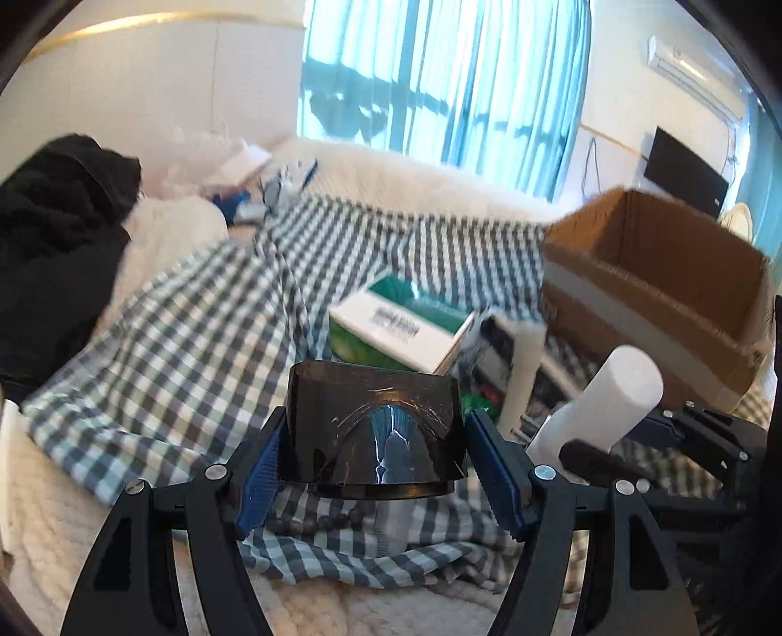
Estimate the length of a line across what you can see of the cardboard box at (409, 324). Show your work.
True size ≈ 10.3 cm
Endpoints: (329, 314), (466, 332)
Size in the image = √((466 - 329)² + (332 - 314)²) = 138 px
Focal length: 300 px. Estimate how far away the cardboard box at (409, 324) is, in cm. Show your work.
Depth = focal length × true size / size in the image = 300 × 10.3 / 138 = 22.4 cm
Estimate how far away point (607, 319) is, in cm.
23.6
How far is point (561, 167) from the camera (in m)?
1.599
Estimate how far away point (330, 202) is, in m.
0.469
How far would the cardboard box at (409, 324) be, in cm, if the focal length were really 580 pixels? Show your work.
Depth = focal length × true size / size in the image = 580 × 10.3 / 138 = 43.3 cm
